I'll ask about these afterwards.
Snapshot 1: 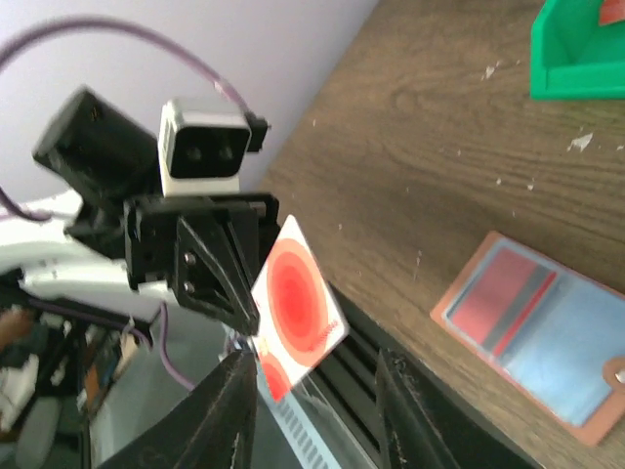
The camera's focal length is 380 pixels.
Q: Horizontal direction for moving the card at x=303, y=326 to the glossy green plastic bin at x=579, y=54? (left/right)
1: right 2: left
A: 1: right
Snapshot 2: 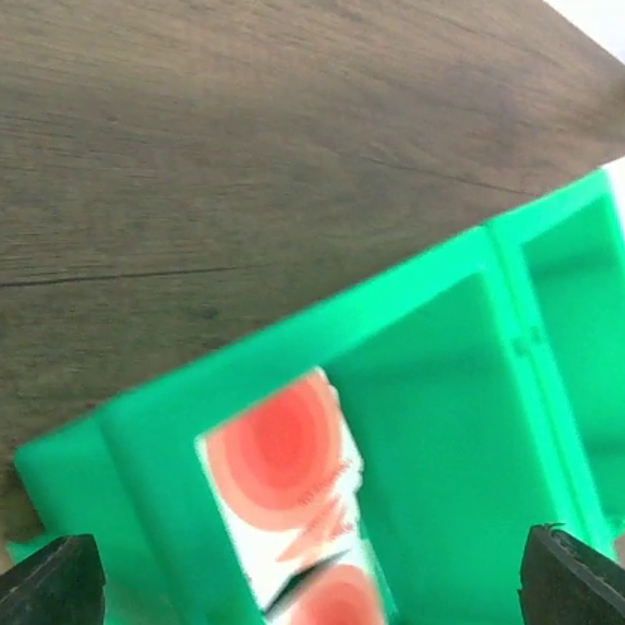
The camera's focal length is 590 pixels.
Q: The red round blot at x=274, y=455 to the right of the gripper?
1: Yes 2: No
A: 2: No
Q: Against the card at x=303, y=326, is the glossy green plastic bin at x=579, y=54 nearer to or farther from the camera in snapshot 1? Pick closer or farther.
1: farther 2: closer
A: 1: farther
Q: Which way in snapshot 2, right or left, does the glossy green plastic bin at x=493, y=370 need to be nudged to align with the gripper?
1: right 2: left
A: 2: left
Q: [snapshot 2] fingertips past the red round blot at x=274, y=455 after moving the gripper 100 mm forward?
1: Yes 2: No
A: 1: Yes
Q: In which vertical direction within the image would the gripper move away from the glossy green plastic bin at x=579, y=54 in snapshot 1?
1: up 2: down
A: 2: down
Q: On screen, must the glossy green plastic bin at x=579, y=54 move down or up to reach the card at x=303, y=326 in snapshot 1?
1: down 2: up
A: 1: down
